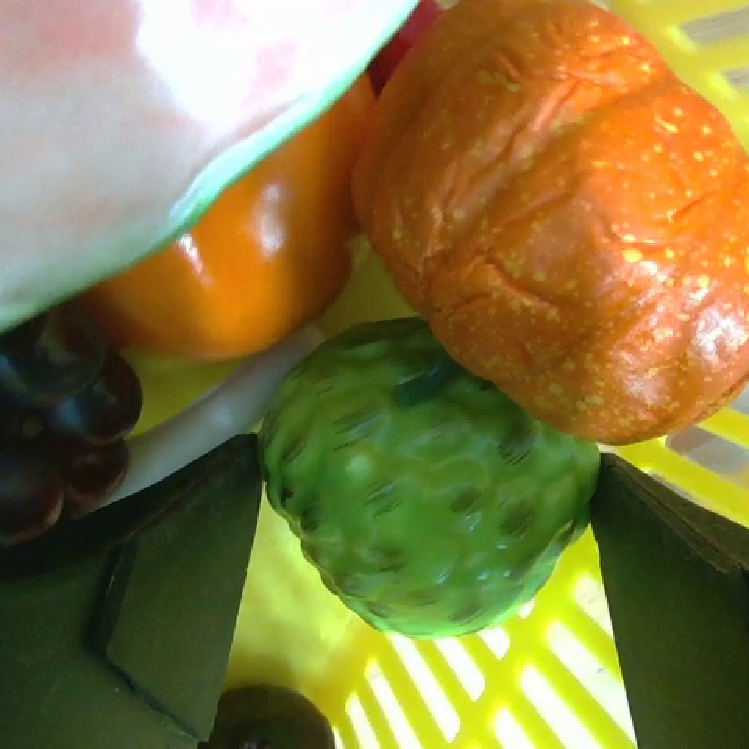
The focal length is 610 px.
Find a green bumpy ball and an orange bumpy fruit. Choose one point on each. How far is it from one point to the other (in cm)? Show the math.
Green bumpy ball: at (420, 486), depth ≈ 10.9 cm
Orange bumpy fruit: at (576, 219), depth ≈ 7.4 cm
Difference across the image ≈ 4.3 cm
Depth difference = 10.9 - 7.4 = 3.5 cm
Total distance = √(difference across the image² + depth difference²) = √(4.3² + 3.5²) = 5.5 cm
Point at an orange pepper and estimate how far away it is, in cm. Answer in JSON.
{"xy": [234, 258], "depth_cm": 10.4}
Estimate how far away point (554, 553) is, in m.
0.12
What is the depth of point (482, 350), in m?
0.09
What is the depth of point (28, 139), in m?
0.04
